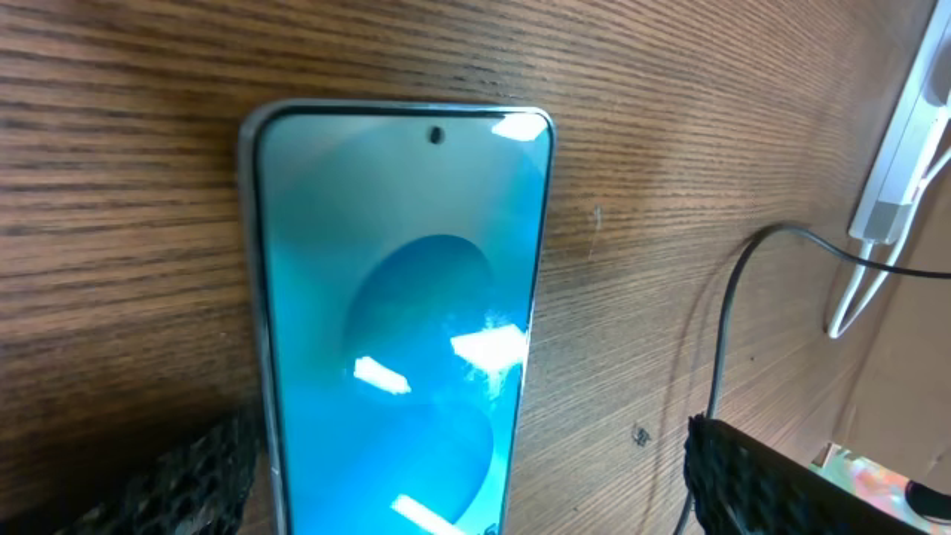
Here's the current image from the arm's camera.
To be in line with the phone at column 394, row 187, the fingertips should slide 15 millimetres left.
In the pointing direction, the distance still to close between the jaws and the phone at column 394, row 187 is 20 millimetres.
In the wrist view, the vertical jog that puts the tool tip in line with the phone at column 394, row 187 is 45 millimetres up.
